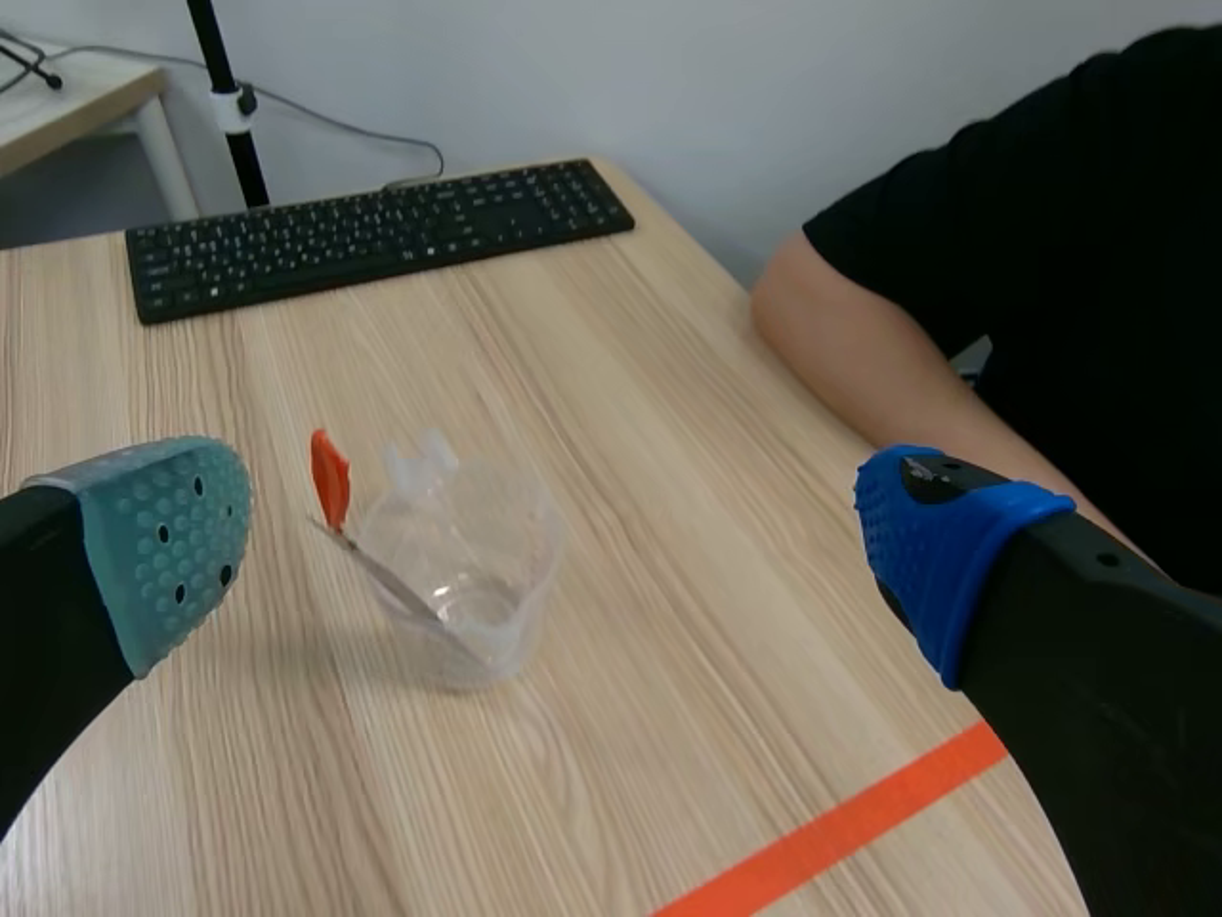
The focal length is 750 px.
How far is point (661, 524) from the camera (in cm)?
46.3
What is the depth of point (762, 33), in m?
0.658
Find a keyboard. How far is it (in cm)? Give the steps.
Pixel: (365, 230)
Opposite edges: (132, 278), (610, 189)
Span in pixels = √((610 - 132)² + (278 - 189)²) = 486 px
Actual span ≈ 40.8 cm
Depth = focal length · actual span / span in pixels = 750 · 40.8 / 486 = 63.0 cm
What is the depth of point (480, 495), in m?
0.386
